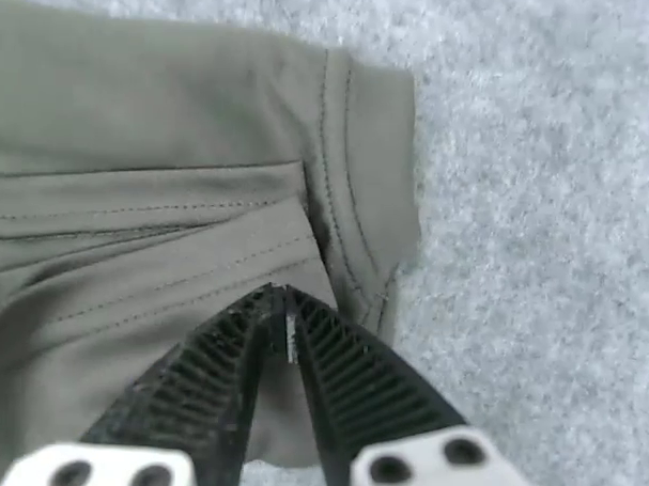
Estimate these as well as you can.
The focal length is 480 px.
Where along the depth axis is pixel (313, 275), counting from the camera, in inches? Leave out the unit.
5.7

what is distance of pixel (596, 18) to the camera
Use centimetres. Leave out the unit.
16.4

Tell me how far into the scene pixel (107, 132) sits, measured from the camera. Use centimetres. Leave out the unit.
13.5

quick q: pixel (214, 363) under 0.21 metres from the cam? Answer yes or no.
yes

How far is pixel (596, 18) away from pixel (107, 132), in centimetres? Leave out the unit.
16.2

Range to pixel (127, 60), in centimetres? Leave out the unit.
13.6

